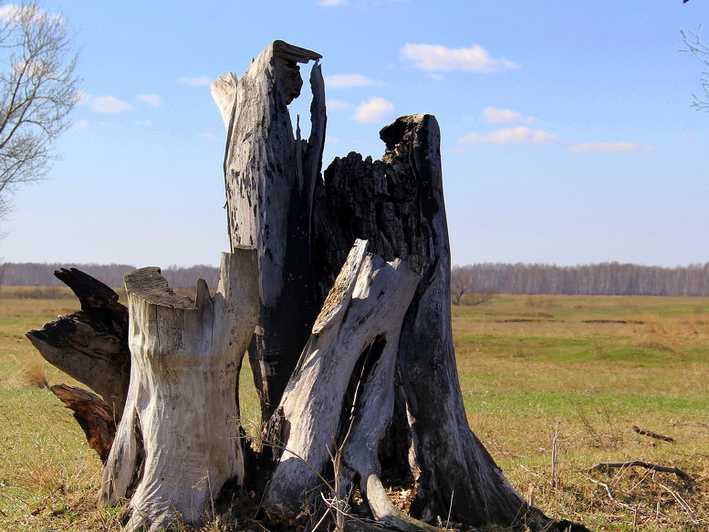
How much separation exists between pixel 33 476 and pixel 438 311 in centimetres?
346

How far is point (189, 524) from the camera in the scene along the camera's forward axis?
5666 mm

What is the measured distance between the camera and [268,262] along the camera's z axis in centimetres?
665

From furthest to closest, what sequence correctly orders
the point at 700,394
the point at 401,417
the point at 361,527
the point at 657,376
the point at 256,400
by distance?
the point at 657,376 > the point at 700,394 > the point at 256,400 > the point at 401,417 > the point at 361,527

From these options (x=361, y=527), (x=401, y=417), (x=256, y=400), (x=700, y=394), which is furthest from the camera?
(x=700, y=394)

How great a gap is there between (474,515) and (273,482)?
1.54 meters

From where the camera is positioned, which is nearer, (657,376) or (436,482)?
(436,482)

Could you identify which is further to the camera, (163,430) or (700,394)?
(700,394)

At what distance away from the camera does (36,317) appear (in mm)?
36493

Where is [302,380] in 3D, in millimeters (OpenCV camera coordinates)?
(-351, 772, 6022)

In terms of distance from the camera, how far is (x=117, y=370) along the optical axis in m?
6.67

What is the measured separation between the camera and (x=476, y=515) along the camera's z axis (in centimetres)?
635

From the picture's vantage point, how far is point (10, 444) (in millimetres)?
9041

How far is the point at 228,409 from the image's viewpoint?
5865mm

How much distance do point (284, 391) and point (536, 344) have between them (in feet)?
67.8

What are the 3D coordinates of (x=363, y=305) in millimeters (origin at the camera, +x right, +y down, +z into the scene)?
(63, 265, 6001)

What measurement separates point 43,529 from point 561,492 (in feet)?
14.8

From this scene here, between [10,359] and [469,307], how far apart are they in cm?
5614

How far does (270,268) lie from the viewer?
665 centimetres

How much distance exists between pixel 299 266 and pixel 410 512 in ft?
6.52

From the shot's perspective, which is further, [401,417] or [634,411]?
[634,411]

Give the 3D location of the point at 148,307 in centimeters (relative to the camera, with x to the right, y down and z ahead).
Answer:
(-130, 27, 566)

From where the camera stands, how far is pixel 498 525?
635cm
